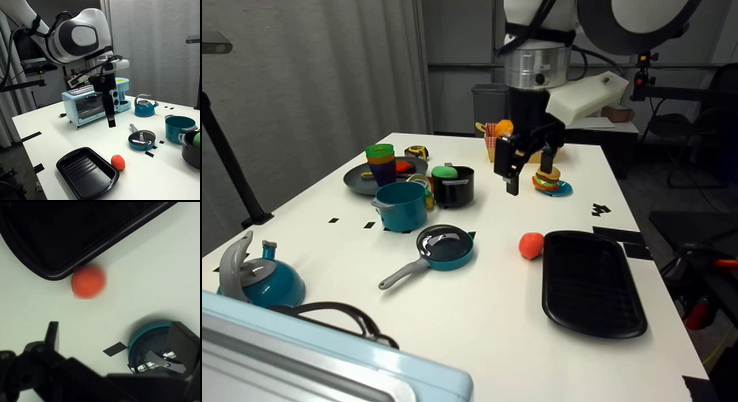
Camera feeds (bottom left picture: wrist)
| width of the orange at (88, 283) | 52 millimetres |
